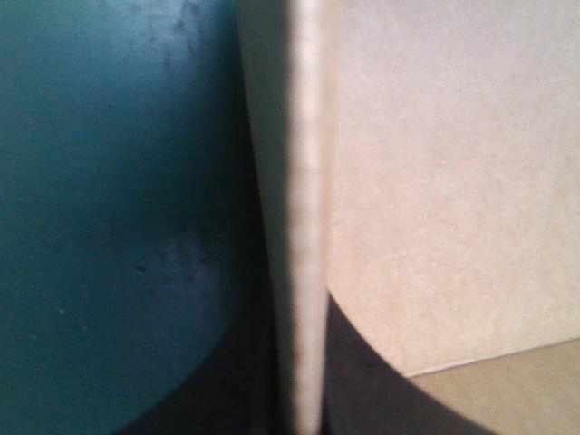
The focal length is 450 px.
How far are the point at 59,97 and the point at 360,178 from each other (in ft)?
0.338

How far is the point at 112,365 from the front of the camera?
0.166 m

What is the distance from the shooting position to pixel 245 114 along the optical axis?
0.153 metres

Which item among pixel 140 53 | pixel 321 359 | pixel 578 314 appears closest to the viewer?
pixel 321 359

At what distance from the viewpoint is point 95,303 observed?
15.8cm

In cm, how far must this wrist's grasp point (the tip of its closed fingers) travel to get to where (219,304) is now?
5.8

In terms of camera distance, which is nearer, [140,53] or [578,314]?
[140,53]

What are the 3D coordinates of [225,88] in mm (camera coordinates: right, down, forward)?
(-20, -36, 149)

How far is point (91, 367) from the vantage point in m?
0.164

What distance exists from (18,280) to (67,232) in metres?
0.022

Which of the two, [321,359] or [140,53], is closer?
[321,359]

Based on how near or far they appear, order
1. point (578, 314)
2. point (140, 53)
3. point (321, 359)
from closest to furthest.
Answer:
point (321, 359), point (140, 53), point (578, 314)

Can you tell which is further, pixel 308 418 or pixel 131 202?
pixel 131 202

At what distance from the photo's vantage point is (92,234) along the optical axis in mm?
151

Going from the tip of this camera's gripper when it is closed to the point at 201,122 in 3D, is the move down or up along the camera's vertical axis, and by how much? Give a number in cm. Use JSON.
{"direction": "up", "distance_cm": 5.6}

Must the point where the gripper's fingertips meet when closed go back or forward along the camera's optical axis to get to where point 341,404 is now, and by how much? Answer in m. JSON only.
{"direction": "back", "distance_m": 0.055}

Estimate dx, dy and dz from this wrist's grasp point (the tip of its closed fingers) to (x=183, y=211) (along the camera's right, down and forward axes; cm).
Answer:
(-3.8, -2.6, 3.7)

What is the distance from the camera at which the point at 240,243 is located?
0.543ft

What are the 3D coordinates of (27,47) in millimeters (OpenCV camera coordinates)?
(-75, -43, 131)

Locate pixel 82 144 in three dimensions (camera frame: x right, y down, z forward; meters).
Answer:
(-0.065, -0.016, 0.143)

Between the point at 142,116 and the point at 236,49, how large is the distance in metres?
0.038

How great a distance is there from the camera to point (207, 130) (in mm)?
151

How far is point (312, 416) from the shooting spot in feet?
0.281

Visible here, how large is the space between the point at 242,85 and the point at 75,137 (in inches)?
2.17

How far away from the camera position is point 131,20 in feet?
0.448

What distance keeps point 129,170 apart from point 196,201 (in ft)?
0.080

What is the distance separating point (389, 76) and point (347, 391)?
0.116 metres
